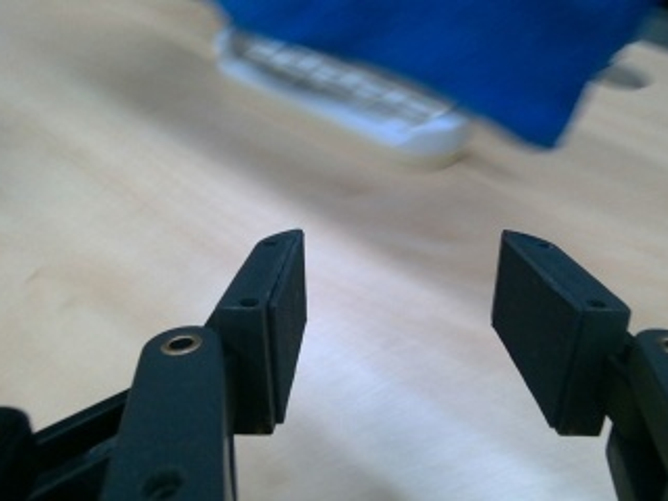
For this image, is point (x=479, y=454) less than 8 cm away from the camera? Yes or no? No.
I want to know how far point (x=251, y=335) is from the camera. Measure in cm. The depth is 7.5 cm.
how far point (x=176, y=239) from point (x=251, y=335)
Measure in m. Roughly 0.145 m.
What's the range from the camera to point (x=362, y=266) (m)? Maybe 0.201 m.
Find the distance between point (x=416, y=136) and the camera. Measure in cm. Roughly 22.9 cm from the viewpoint.
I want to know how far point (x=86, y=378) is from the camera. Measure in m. Depth: 0.163 m.
